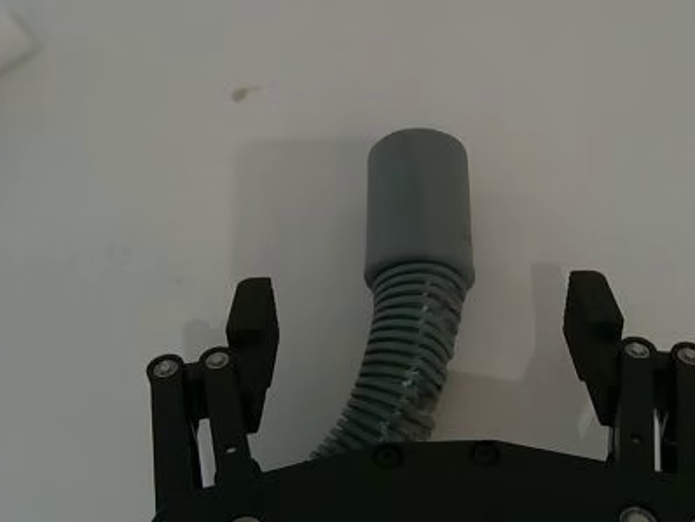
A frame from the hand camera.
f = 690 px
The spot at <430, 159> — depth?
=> 16.0 cm
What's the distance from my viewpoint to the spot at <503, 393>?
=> 15.2 cm
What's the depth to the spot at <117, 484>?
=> 16.0 cm
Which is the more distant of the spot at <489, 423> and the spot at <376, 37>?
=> The spot at <376, 37>
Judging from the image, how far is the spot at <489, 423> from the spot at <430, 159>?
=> 6.1 cm
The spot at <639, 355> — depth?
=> 14.4 cm
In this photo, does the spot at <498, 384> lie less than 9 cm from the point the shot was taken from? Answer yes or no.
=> No
